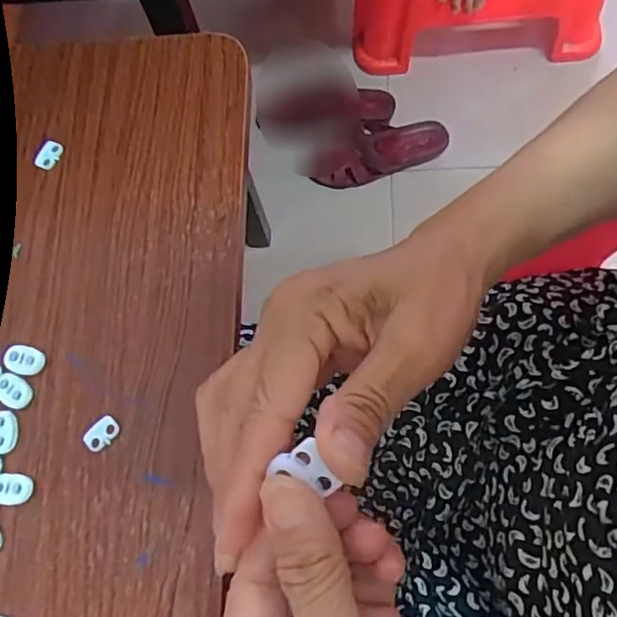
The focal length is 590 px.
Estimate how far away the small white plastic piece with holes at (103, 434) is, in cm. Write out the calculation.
Endpoints: (87, 448), (115, 420)
Physical size ≈ 2.2 cm
Size in the image = √((115 - 87)² + (448 - 420)²) = 40 px
Distance = focal length · physical size / size in the image = 590 · 2.2 / 40 = 32.5 cm
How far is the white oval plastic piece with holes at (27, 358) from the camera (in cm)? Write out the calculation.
Endpoints: (2, 360), (46, 360)
Physical size ≈ 2.4 cm
Size in the image = 46 - 2 = 44 px
Distance = focal length · physical size / size in the image = 590 · 2.4 / 44 = 32.2 cm
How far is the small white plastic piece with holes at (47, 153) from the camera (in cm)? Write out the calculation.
Endpoints: (56, 141), (42, 169)
Physical size ≈ 2.0 cm
Size in the image = √((56 - 42)² + (169 - 141)²) = 31 px
Distance = focal length · physical size / size in the image = 590 · 2.0 / 31 = 38.1 cm
